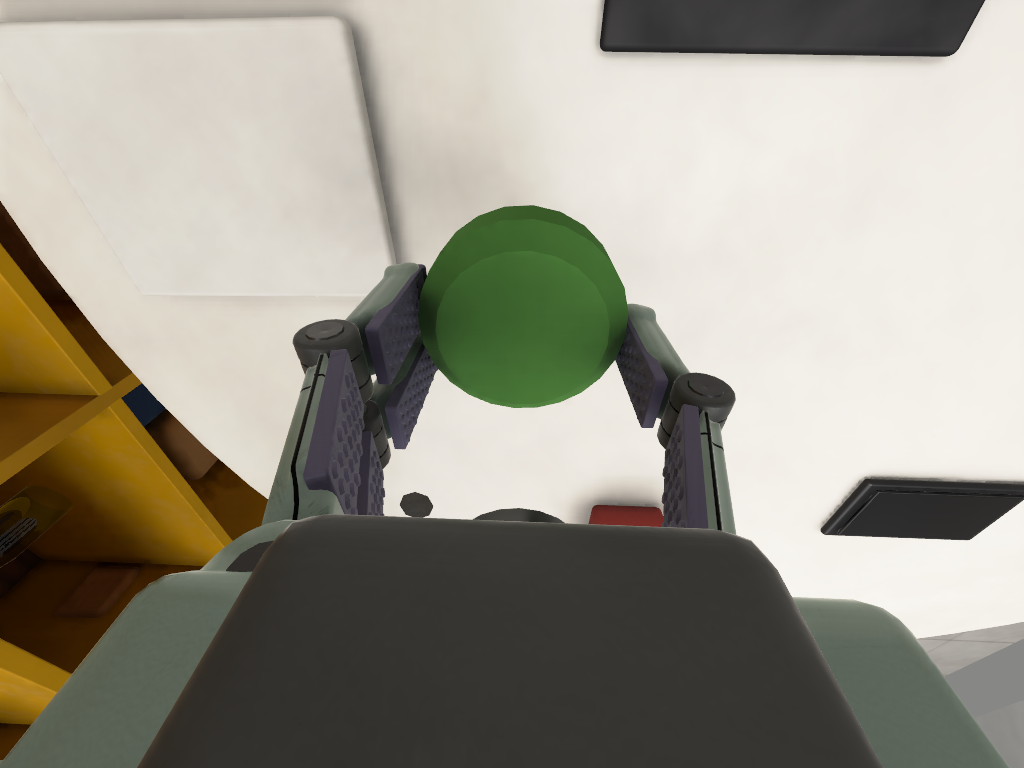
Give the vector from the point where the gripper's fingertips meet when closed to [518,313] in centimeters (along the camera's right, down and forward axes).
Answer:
(-0.1, -0.8, -1.6)

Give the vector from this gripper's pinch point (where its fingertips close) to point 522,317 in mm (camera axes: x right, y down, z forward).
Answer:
(0, -7, -15)

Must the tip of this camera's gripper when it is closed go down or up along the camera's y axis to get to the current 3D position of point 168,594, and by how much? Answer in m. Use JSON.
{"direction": "down", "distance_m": 0.036}

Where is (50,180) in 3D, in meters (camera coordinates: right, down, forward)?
(-0.266, -0.117, 0.216)

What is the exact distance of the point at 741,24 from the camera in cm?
16.4

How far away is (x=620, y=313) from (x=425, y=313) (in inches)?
2.46

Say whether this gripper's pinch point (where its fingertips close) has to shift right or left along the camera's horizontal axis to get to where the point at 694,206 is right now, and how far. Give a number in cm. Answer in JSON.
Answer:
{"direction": "right", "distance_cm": 10.0}

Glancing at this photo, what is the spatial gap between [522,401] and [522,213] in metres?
0.063

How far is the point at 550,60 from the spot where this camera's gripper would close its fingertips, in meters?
0.147

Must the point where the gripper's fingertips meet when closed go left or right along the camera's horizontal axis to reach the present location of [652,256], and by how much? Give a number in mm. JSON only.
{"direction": "right", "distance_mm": 83}

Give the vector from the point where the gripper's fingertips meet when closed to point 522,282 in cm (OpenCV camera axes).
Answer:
(0.0, -1.6, -2.2)

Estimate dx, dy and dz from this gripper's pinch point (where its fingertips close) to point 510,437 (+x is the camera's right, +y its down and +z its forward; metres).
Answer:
(-0.005, 0.061, 0.195)

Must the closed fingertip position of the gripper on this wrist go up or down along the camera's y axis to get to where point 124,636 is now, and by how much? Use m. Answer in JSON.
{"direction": "down", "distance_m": 0.039}

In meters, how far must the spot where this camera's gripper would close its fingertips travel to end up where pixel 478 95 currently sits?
0.142

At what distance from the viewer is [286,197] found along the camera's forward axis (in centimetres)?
20.4

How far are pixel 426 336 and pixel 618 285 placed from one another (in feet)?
0.211

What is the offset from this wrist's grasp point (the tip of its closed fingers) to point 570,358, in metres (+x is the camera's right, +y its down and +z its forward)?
(0.016, 0.006, -0.007)

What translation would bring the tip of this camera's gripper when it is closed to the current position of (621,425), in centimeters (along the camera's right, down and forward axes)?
(8.9, 4.9, 18.2)

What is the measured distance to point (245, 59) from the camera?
17.0 centimetres

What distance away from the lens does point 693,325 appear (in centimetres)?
25.7
